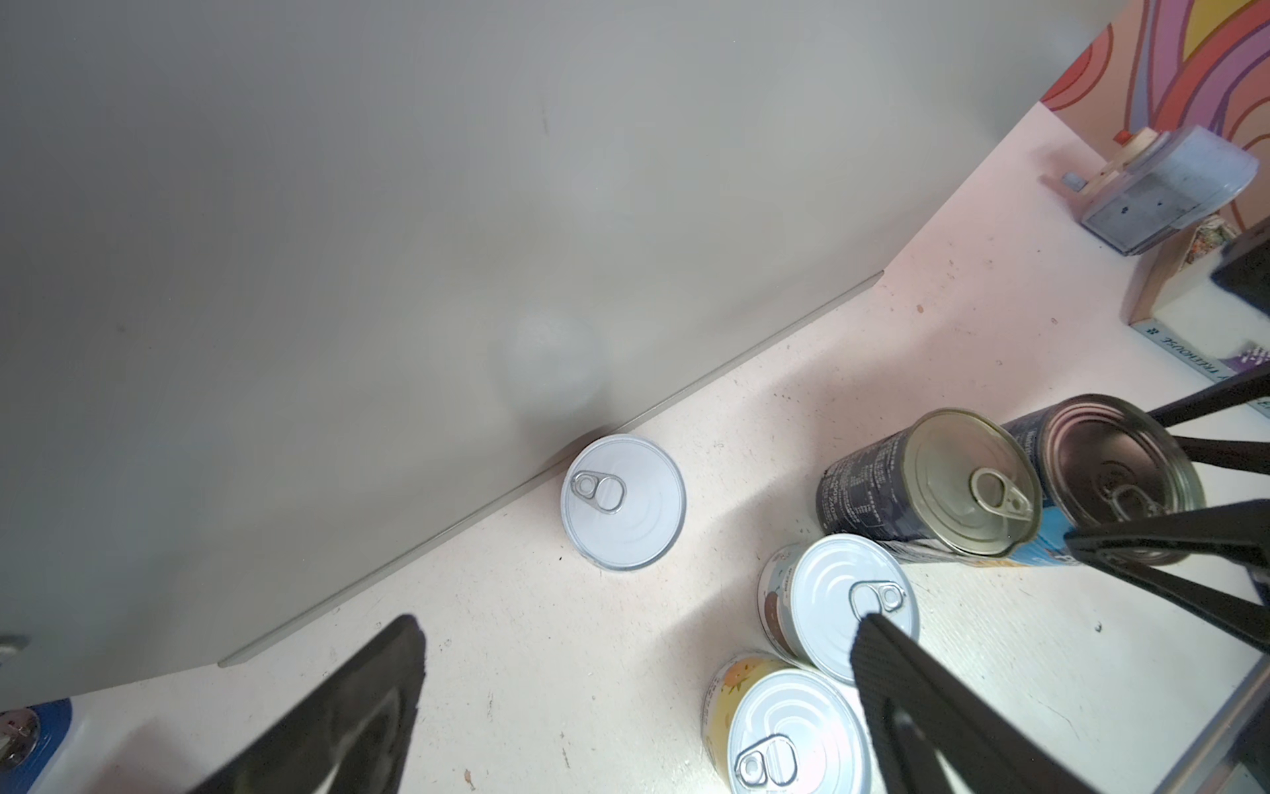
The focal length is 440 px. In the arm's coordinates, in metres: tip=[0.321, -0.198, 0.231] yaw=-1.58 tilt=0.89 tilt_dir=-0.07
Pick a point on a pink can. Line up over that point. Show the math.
Pink can: pixel (622, 503)
Where the gripper would land: (610, 616)
Offset right in the image: about 0.004 m
Offset up in the image: about 0.057 m
Image right, in the arm's axes = (cos(yaw), sin(yaw)) = (cos(-1.58), sin(-1.58)) = (-0.009, -1.000)
Image up, in the arm's axes = (-sin(yaw), cos(yaw)) = (1.000, -0.009)
Move = offset right * image right + offset up * image up = 0.004 * (-0.009, -1.000) + 0.057 * (1.000, -0.009) = (0.057, -0.005) m
New position = tip + move = (0.321, -0.198) + (0.057, -0.005) = (0.378, -0.203) m
Distance to move = sqrt(0.057^2 + (-0.005)^2) = 0.057 m
Lined up before moving (within 0.02 m)? 0.057 >= 0.02, so no
